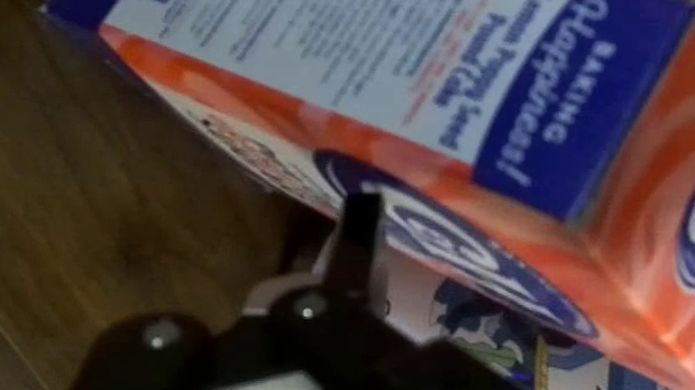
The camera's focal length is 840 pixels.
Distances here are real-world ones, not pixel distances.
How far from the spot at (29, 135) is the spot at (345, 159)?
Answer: Roughly 0.108 m
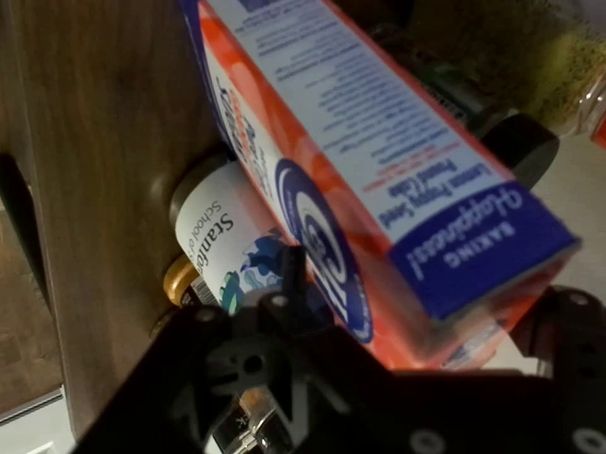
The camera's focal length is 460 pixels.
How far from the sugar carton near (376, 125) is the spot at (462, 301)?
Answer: Roughly 0.053 m
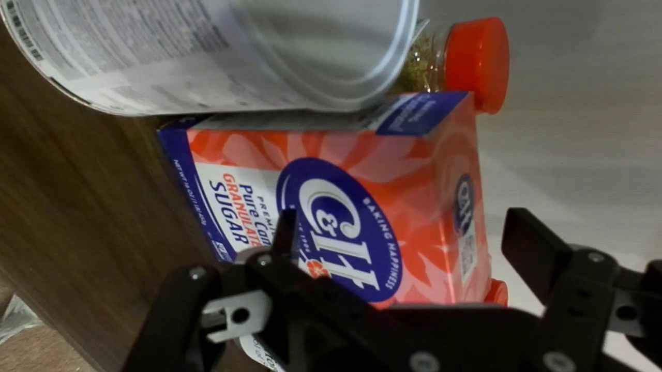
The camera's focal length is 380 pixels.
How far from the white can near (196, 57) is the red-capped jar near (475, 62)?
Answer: Roughly 0.157 m
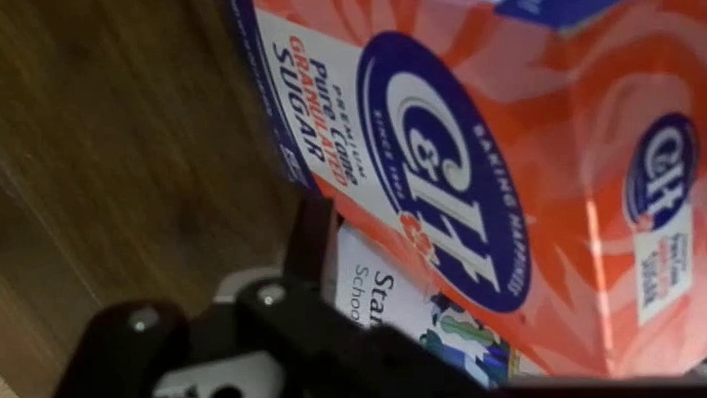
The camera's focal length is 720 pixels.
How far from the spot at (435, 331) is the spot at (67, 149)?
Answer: Roughly 0.136 m
